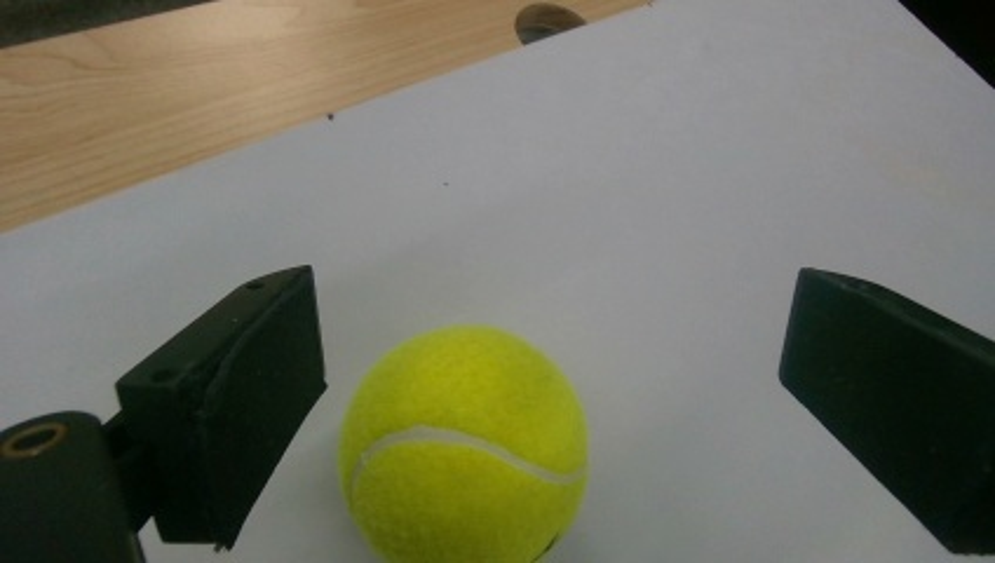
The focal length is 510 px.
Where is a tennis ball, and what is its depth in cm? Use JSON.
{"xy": [465, 442], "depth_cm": 11.1}
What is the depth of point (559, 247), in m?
0.213
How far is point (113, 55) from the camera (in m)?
0.220
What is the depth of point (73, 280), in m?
0.168
